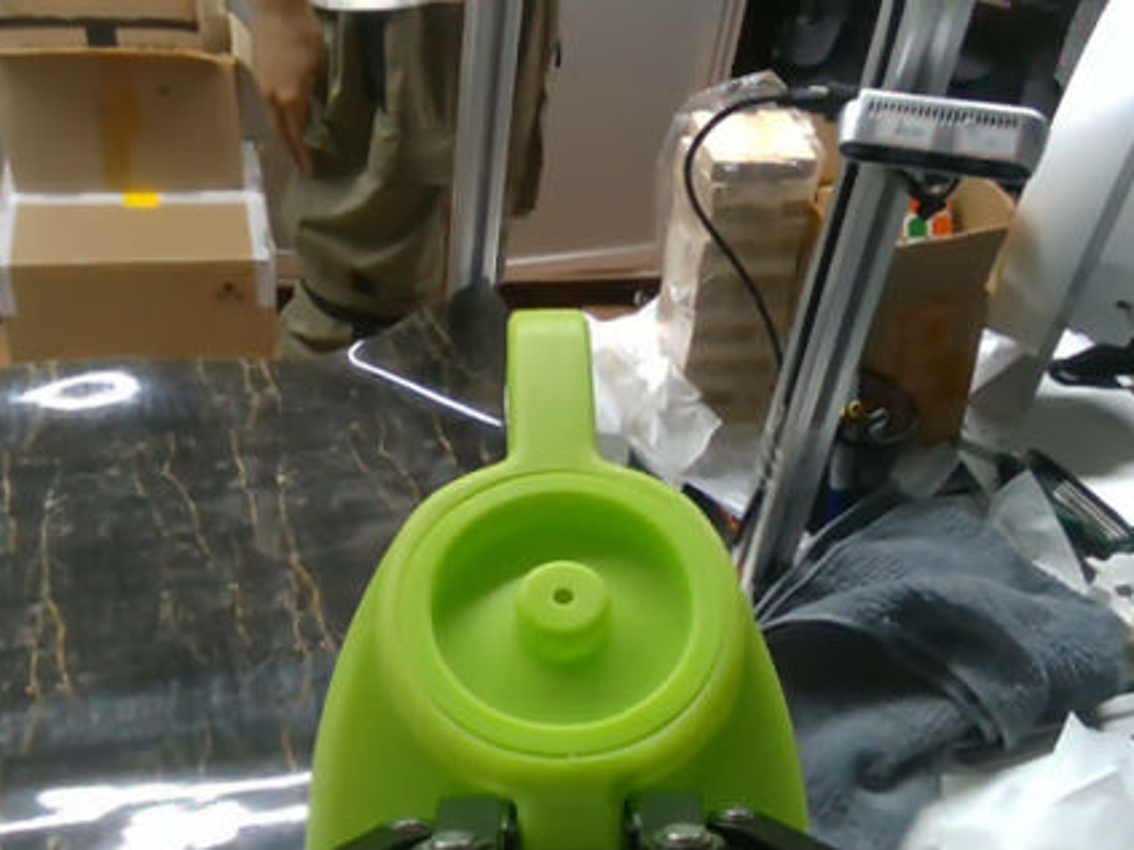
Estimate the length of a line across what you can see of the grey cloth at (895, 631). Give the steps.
Physical span ≈ 16.8 cm
Edge pixels: (823, 534), (976, 741)
Span in the image = √((976 - 823)² + (741 - 534)²) = 257 px
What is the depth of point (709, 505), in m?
0.87
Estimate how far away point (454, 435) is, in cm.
90.1
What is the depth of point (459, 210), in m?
0.93
